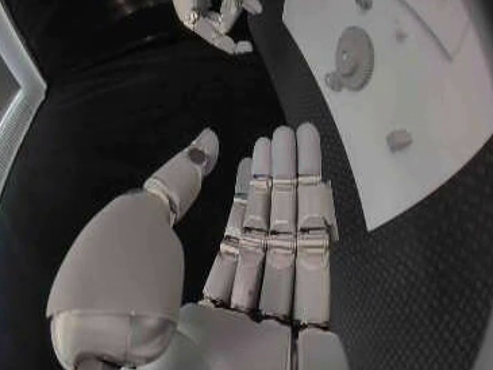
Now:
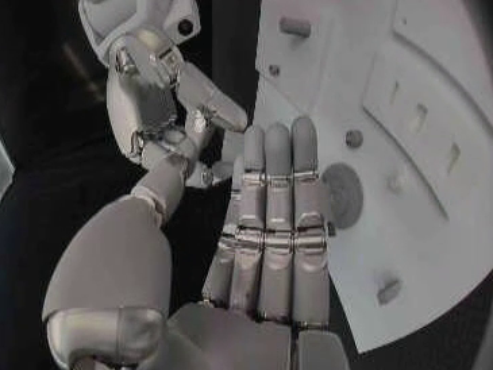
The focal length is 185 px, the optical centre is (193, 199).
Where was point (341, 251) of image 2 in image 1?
[352, 114]
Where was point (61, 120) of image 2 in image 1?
[91, 34]
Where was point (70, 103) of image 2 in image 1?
[100, 16]
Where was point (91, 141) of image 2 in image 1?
[121, 52]
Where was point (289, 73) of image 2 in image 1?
out of view
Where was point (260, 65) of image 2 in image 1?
out of view
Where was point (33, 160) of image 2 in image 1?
[63, 76]
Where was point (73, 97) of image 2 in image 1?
[103, 10]
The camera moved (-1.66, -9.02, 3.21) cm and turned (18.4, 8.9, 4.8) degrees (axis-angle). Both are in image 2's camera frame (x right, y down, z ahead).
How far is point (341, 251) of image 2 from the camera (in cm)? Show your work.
In image 1: (352, 114)
Lens distortion: too large to triangulate
Estimated depth ≈ 18.7 cm
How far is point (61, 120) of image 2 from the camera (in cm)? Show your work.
In image 1: (91, 34)
Lens distortion: too large to triangulate
Estimated depth ≈ 119.5 cm
